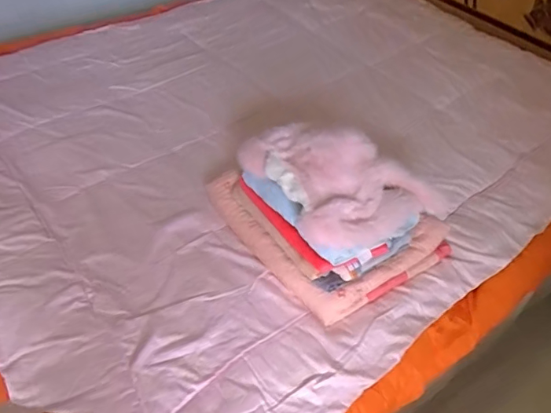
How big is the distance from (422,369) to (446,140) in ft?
2.19

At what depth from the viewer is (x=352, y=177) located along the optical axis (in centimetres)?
101.7

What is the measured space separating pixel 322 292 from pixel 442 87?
3.398 feet

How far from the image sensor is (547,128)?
155.8 cm

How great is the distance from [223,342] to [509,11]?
5.800 ft

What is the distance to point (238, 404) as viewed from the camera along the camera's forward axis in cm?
87.1

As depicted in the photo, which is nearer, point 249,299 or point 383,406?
point 383,406

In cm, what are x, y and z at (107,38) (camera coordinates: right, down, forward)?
(-66.3, -66.4, 187.0)

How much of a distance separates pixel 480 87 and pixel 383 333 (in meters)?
1.12

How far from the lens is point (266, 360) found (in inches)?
36.63

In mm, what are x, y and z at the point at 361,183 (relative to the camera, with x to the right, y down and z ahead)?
(183, -50, 1015)

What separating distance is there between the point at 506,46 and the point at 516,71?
0.512ft

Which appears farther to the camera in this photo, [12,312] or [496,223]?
[496,223]

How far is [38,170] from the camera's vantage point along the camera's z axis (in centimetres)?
127.5

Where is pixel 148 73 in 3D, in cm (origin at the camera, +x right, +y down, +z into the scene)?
(-45.9, -48.3, 172.1)

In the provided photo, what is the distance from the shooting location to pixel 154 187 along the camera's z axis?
4.159 feet

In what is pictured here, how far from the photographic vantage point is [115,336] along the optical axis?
3.070ft

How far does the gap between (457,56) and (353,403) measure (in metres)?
1.43

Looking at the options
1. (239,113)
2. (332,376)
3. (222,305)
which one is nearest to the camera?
(332,376)

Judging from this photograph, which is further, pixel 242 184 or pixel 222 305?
pixel 242 184

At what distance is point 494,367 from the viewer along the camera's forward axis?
5.548 feet

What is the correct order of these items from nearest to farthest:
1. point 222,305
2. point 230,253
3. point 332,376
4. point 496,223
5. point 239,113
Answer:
1. point 332,376
2. point 222,305
3. point 230,253
4. point 496,223
5. point 239,113

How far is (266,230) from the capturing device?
3.678 feet
